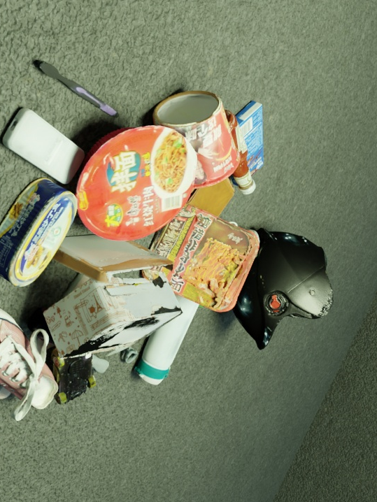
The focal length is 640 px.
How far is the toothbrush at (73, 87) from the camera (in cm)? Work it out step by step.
Edge pixels: (34, 60), (117, 115)
True size across the view ≈ 13.3 cm
Size in the image = sqrt((117 - 34)^2 + (115 - 60)^2) = 100 px
Depth = focal length * true size / size in the image = 640 * 13.3 / 100 = 85.1 cm
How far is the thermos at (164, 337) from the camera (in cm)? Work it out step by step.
Edge pixels: (186, 298), (145, 382)
True size across the view ≈ 19.0 cm
Size in the image = sqrt((186 - 145)^2 + (382 - 298)^2) = 93 px
Depth = focal length * true size / size in the image = 640 * 19.0 / 93 = 130.8 cm
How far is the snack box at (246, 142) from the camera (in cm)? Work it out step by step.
Edge pixels: (251, 100), (247, 194)
True size across the view ≈ 18.6 cm
Size in the image = sqrt((251 - 247)^2 + (194 - 100)^2) = 94 px
Depth = focal length * true size / size in the image = 640 * 18.6 / 94 = 126.6 cm
